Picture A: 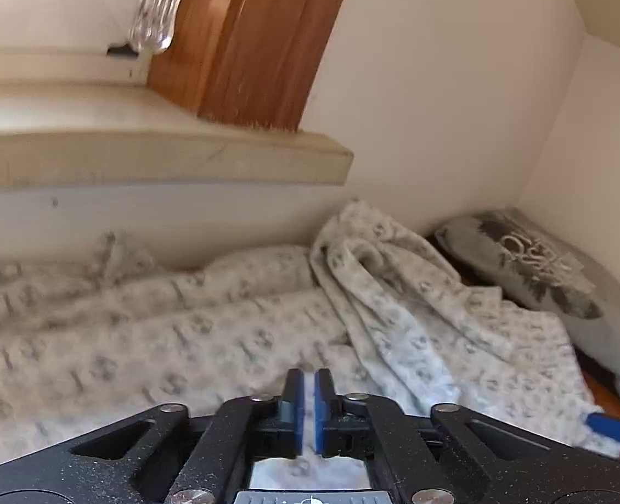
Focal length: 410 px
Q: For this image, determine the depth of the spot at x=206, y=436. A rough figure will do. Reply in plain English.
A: The camera sees the spot at x=206, y=436 at a depth of 8 cm.
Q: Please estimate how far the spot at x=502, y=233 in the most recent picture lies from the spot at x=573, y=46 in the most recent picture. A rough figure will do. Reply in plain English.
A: The vector from the spot at x=502, y=233 in the most recent picture to the spot at x=573, y=46 in the most recent picture has a length of 40 cm.
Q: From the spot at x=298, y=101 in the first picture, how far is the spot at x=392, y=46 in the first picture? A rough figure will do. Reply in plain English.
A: The spot at x=392, y=46 in the first picture lies at a distance from the spot at x=298, y=101 in the first picture of about 12 cm.
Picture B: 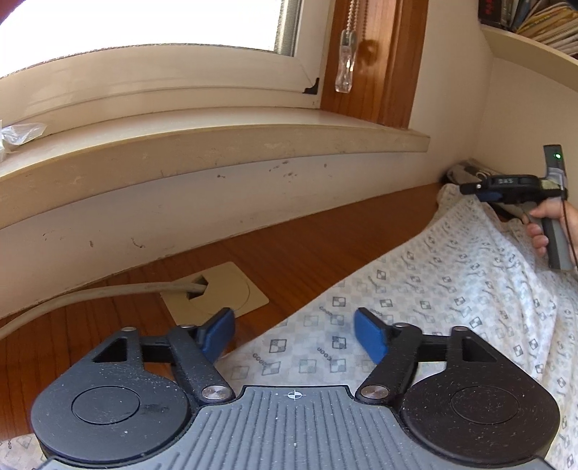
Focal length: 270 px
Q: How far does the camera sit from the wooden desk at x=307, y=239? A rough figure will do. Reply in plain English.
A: The z-distance from the camera to the wooden desk at x=307, y=239 is 27 cm.
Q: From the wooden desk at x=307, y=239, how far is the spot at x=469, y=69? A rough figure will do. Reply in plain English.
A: The 3D distance between the wooden desk at x=307, y=239 and the spot at x=469, y=69 comes to 60 cm.
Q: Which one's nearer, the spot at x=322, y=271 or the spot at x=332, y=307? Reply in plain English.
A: The nearer to the camera, of the spot at x=322, y=271 and the spot at x=332, y=307, is the spot at x=332, y=307.
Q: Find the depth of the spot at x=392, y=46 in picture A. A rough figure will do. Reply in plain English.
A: Measured from the camera, the spot at x=392, y=46 in picture A is 31 cm away.
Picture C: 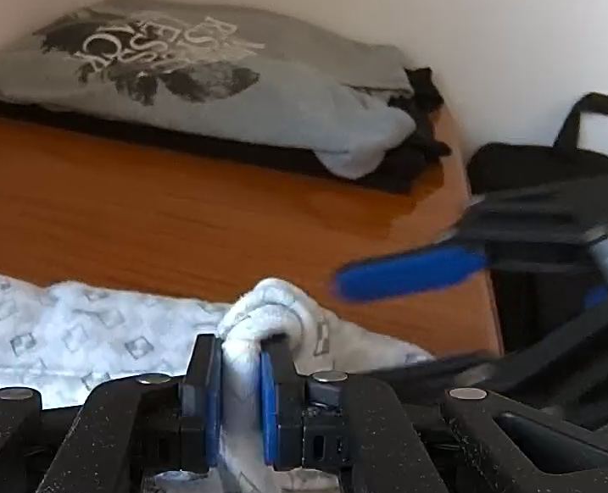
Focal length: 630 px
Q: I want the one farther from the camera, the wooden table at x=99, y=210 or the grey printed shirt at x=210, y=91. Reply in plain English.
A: Of the wooden table at x=99, y=210 and the grey printed shirt at x=210, y=91, the more remote from the camera is the grey printed shirt.
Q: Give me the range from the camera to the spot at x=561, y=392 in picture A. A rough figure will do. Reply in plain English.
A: In camera coordinates, the spot at x=561, y=392 in picture A has a depth of 26 cm.
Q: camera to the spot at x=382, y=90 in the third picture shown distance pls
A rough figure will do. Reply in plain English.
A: The camera depth at the spot at x=382, y=90 in the third picture shown is 58 cm.
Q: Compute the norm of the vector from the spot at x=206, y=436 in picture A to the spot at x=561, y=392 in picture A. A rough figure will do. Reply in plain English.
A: From the spot at x=206, y=436 in picture A to the spot at x=561, y=392 in picture A it is 29 cm.
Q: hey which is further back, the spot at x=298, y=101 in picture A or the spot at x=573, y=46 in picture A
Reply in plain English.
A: Out of the spot at x=298, y=101 in picture A and the spot at x=573, y=46 in picture A, the one further from the camera is the spot at x=573, y=46 in picture A.
